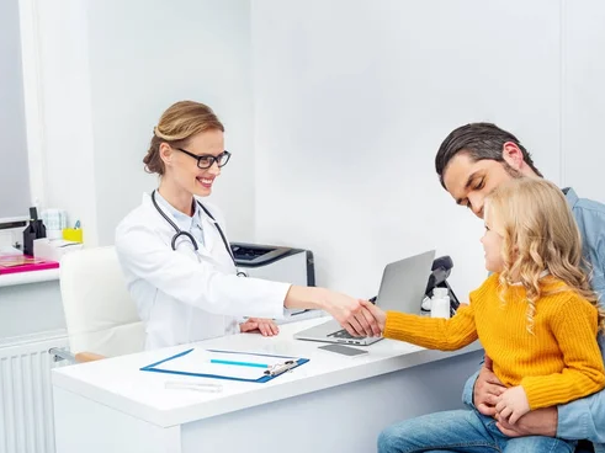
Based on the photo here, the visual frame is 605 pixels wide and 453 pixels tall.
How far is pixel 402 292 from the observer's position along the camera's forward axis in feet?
7.12

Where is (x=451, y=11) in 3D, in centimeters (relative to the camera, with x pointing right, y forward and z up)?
(44, 259, 64)

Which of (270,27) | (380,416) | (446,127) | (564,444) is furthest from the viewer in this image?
(270,27)

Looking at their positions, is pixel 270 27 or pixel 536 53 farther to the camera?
pixel 270 27

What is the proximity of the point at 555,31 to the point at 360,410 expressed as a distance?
44.6 inches

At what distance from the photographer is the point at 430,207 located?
2711 mm

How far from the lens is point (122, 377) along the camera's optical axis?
186cm

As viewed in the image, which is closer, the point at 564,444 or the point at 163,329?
the point at 564,444

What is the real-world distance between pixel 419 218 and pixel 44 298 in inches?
58.8

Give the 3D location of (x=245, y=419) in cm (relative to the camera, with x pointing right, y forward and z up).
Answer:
(-11, 176, -39)

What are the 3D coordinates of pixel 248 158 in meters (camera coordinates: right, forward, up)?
(-0.24, 3.83, 0.30)

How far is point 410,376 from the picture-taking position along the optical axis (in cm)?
210

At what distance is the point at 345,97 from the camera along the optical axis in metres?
2.98

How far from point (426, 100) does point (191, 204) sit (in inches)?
31.7

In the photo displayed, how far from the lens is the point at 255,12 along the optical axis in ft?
11.0

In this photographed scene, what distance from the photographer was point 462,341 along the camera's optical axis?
1981 millimetres

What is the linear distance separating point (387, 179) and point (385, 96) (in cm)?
27

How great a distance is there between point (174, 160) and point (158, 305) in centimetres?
39

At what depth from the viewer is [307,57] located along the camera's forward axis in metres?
3.13

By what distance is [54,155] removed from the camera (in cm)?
369

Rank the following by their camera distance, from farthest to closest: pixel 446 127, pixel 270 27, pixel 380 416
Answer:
pixel 270 27 → pixel 446 127 → pixel 380 416

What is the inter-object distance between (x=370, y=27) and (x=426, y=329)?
1247 mm

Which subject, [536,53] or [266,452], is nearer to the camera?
[266,452]
